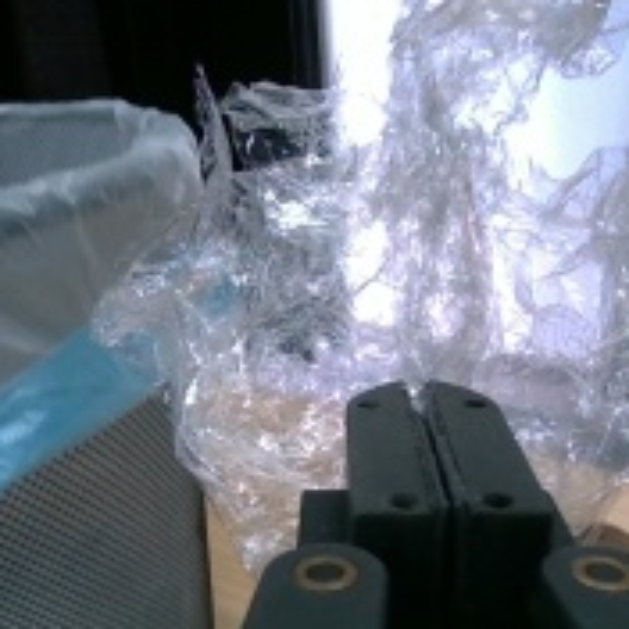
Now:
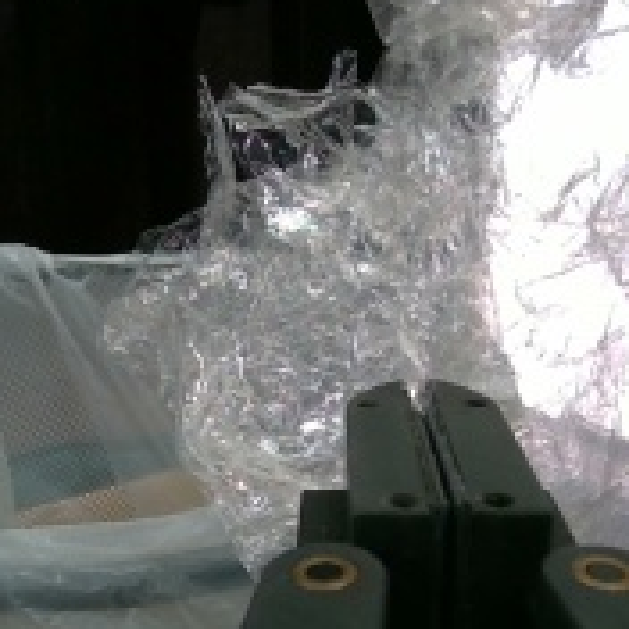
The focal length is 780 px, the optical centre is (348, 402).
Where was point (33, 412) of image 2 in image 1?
out of view
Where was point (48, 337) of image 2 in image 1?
out of view
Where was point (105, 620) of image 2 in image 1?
out of view
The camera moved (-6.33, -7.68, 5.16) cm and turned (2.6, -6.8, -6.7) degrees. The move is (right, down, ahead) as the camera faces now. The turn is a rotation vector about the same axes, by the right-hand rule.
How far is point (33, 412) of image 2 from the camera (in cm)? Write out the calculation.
In image 1: out of view, so can't triangulate
Estimated depth ≈ 34.1 cm
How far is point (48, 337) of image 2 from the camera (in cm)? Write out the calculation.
In image 1: out of view, so can't triangulate
Estimated depth ≈ 33.8 cm
